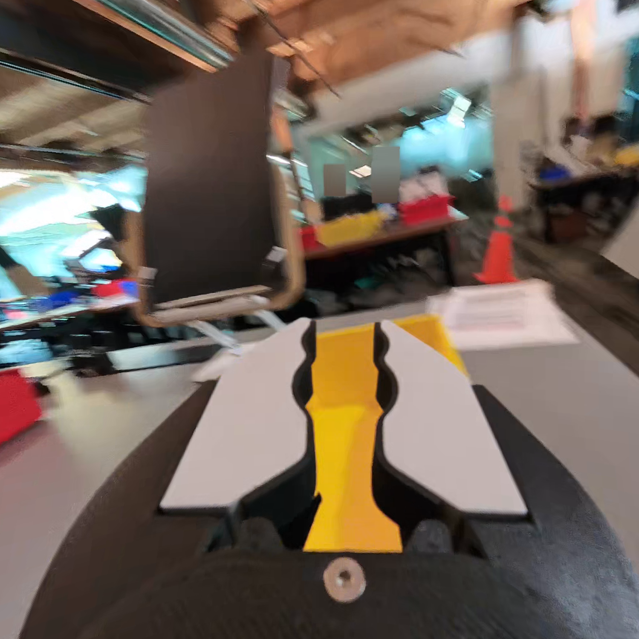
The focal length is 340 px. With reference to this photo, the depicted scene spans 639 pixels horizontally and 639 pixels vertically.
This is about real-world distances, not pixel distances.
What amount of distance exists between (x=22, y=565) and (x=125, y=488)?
1.378 ft

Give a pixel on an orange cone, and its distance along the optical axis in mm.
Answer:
[497, 252], 2890 mm

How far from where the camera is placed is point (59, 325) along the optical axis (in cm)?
270.4

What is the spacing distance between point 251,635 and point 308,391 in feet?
0.216

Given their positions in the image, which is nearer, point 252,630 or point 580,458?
point 252,630

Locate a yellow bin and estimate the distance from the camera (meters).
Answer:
[345,443], 0.378 meters

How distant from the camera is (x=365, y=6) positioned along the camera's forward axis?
14.760 feet

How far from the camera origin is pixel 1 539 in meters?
0.386

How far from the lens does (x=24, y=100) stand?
5.579 metres

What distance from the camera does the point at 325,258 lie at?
6.882 feet

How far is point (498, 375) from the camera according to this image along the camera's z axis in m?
0.419

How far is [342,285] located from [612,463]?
93.24 inches

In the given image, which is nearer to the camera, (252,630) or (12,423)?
(252,630)

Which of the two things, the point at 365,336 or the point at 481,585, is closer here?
the point at 481,585

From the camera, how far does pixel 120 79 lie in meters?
3.427

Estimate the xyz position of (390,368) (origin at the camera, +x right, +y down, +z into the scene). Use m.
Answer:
(0.021, 0.015, 0.099)

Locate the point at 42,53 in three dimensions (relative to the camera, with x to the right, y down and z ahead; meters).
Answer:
(-1.936, -1.861, 2.754)

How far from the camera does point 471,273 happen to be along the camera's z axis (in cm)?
358.8

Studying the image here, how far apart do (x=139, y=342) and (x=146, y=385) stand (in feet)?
8.262
